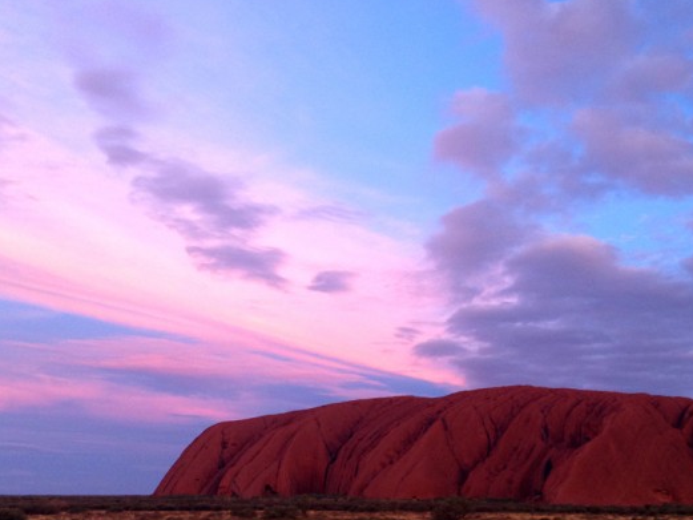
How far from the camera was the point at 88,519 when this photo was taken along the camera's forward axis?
38.9 meters

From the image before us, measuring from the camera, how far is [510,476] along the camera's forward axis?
7735 centimetres

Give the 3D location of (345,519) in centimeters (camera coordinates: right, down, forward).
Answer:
(-4, 1346, 3757)

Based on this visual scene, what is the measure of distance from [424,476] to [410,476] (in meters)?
1.69

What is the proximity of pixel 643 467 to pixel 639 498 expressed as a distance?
164 inches

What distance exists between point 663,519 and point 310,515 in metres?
20.0

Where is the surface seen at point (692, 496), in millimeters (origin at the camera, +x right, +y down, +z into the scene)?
(32912, 22581, 67507)

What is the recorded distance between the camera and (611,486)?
68193 mm

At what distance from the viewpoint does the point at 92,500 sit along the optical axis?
70.3m

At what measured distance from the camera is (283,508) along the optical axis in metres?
44.6

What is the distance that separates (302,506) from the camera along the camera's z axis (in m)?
54.5

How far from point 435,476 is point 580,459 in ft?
51.8

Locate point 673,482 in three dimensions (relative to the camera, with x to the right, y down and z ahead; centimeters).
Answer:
(3156, 2148, 6853)

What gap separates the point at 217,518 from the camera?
131 ft

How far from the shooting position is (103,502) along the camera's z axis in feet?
215

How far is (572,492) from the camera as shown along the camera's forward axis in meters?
68.1
